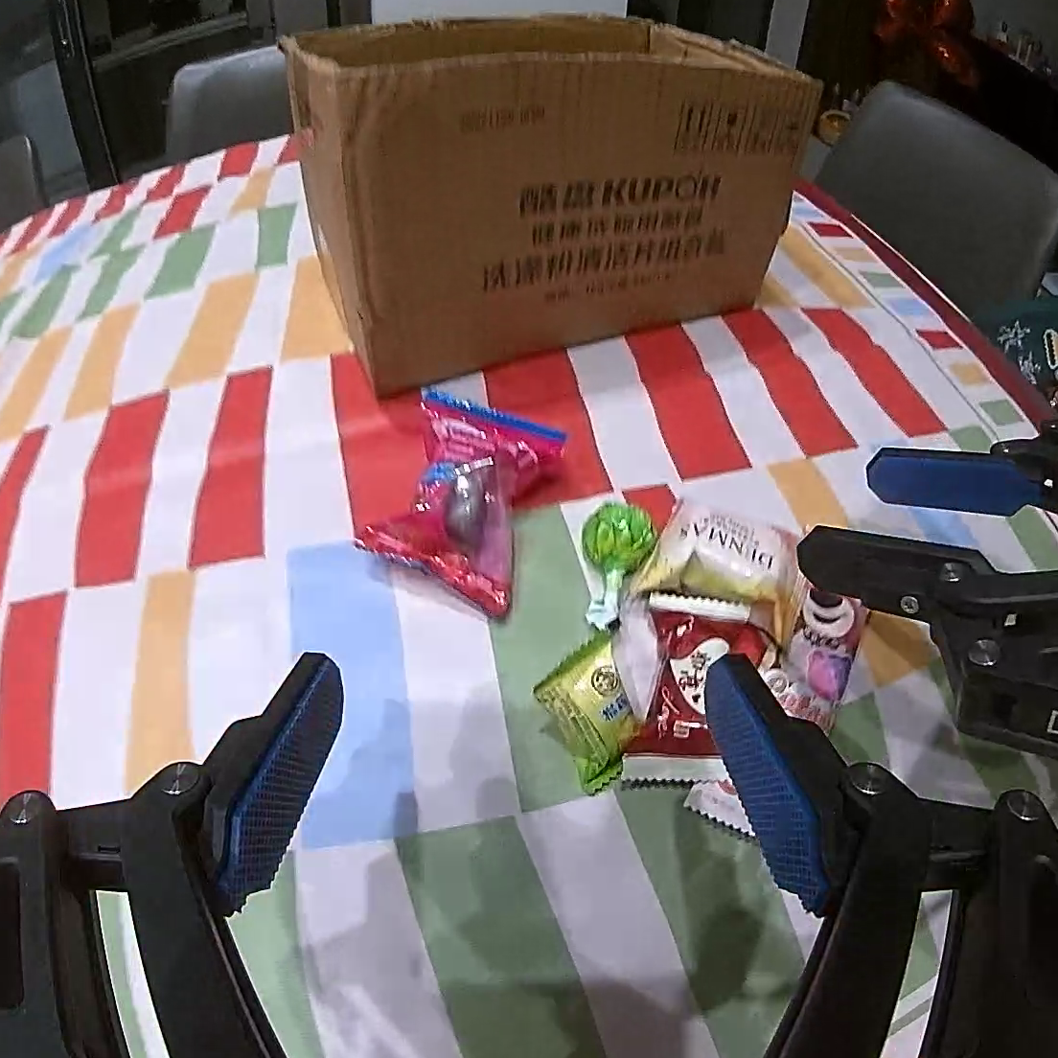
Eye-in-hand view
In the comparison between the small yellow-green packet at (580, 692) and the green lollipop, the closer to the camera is the small yellow-green packet.
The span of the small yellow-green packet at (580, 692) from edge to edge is 23 mm.
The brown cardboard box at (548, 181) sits 205 mm from the camera.
